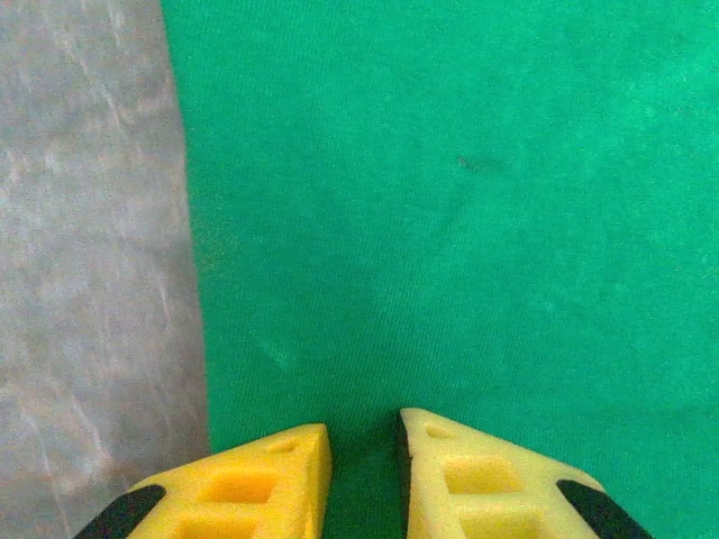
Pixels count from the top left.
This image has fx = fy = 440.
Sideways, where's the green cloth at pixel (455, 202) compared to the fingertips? Right 20 mm.
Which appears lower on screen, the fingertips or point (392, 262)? The fingertips.
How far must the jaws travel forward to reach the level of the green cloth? 23 mm.
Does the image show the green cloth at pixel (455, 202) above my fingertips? Yes.
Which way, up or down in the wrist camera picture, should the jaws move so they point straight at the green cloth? Up.
